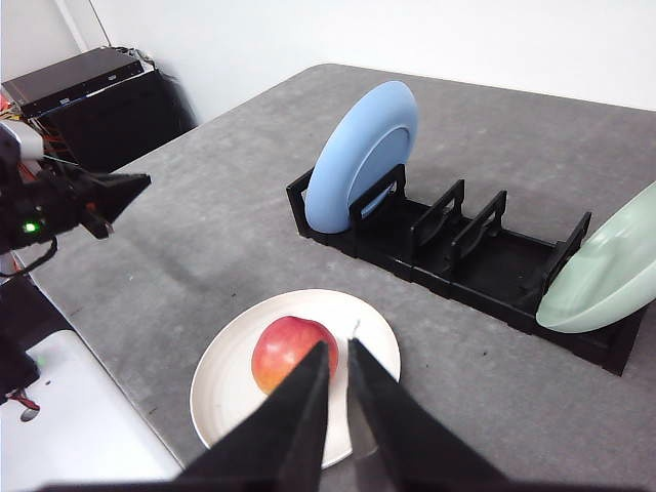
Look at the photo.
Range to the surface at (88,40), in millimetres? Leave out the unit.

1974

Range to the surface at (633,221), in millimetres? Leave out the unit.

449

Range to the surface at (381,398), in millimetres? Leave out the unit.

92

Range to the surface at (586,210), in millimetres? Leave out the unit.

563

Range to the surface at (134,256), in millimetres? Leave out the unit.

663

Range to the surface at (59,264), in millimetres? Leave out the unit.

683

